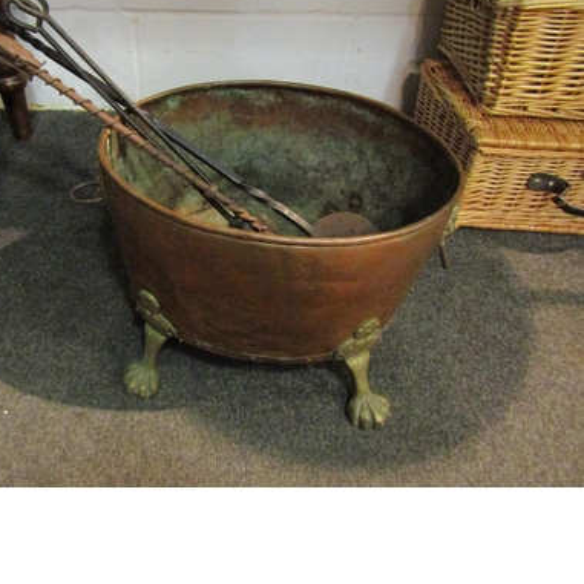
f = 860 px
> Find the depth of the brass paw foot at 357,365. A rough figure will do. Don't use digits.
ninety-seven centimetres
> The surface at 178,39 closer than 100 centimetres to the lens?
no
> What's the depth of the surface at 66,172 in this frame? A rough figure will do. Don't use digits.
one hundred thirty-eight centimetres
